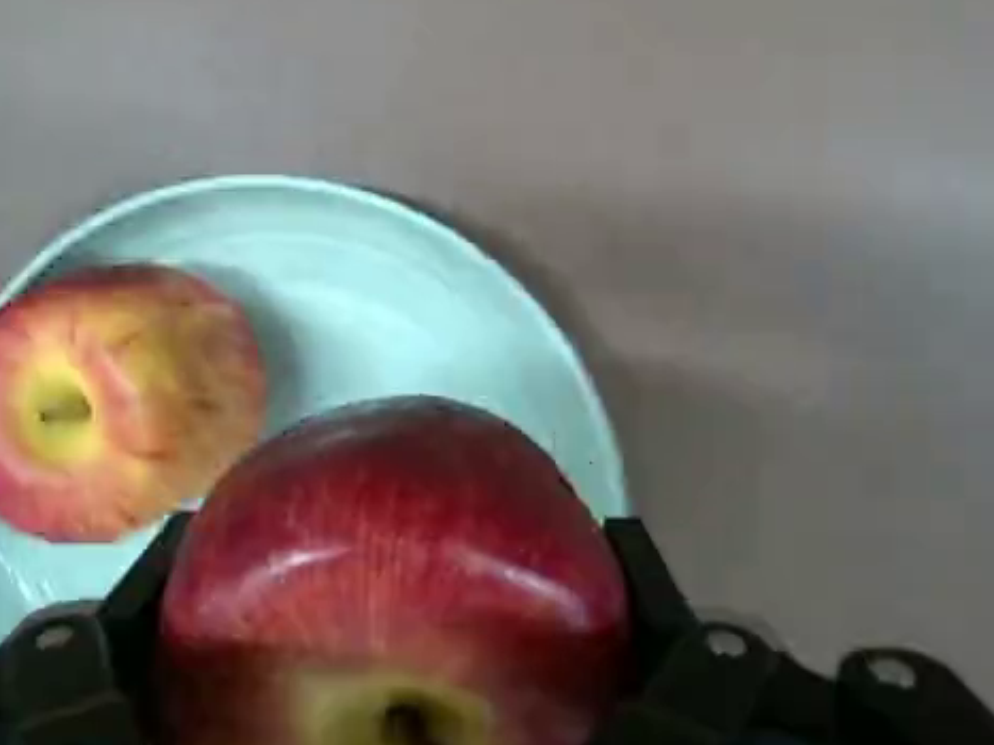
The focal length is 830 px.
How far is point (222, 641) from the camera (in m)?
0.11
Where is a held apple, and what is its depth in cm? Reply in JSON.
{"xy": [392, 567], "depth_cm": 11.0}
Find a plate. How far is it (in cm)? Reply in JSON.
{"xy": [392, 303], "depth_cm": 23.9}
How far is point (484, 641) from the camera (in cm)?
11.0
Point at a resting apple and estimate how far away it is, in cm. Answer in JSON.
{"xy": [103, 399], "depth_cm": 19.6}
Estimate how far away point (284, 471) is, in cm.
12.1
